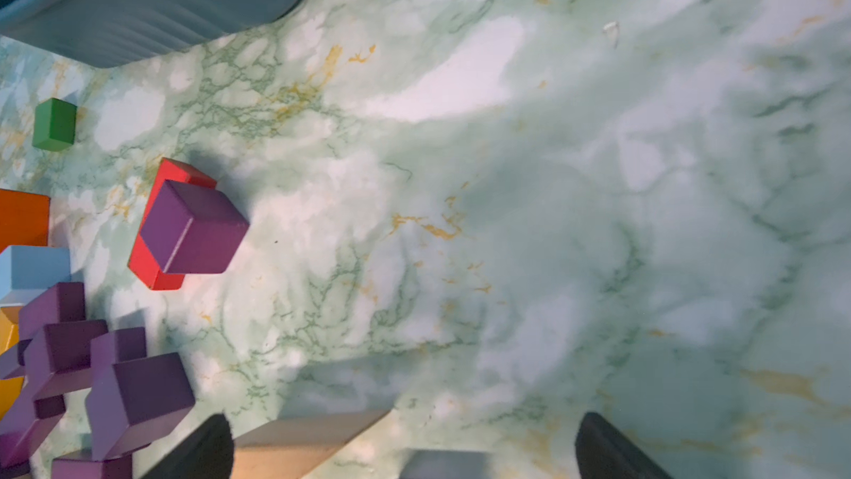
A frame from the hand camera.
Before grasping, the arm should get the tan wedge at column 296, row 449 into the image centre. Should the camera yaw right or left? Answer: left
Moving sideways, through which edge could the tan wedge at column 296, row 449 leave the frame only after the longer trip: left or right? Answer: right
